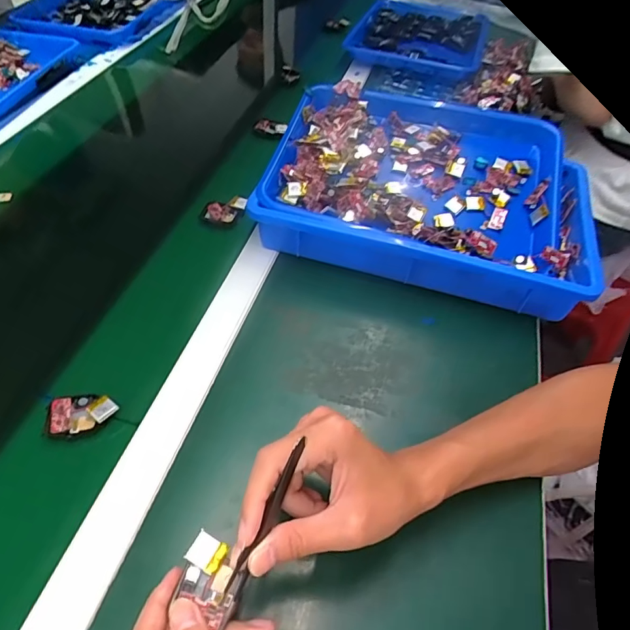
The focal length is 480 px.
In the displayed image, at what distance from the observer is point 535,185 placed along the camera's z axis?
585 millimetres

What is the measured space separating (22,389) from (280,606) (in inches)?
48.13

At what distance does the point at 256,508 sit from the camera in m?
0.28

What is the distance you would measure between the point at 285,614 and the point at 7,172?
125.5 cm

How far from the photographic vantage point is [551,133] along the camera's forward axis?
1.944ft

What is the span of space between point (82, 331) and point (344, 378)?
112.7 centimetres

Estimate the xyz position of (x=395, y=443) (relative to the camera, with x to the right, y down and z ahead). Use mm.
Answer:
(70, 111, 414)

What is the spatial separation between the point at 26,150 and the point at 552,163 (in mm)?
1167

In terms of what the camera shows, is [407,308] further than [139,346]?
No

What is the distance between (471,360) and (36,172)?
1217mm

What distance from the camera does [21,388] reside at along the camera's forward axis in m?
1.28

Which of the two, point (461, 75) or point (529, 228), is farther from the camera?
point (461, 75)

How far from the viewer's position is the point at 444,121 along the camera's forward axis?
0.62 metres

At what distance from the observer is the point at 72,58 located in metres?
0.85

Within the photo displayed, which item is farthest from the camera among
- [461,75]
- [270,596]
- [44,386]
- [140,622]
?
[44,386]

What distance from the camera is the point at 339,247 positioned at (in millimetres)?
523

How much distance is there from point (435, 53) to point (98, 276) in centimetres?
103.6

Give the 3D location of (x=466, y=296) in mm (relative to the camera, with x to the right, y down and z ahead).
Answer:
(167, -20, 524)

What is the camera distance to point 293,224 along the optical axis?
0.51m

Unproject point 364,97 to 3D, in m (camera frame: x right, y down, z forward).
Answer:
(0.065, -0.287, 0.630)

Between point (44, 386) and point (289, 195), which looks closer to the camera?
point (289, 195)

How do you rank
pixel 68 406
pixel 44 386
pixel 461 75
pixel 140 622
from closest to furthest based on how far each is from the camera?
pixel 140 622 → pixel 68 406 → pixel 461 75 → pixel 44 386

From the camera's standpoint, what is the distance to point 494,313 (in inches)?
20.54
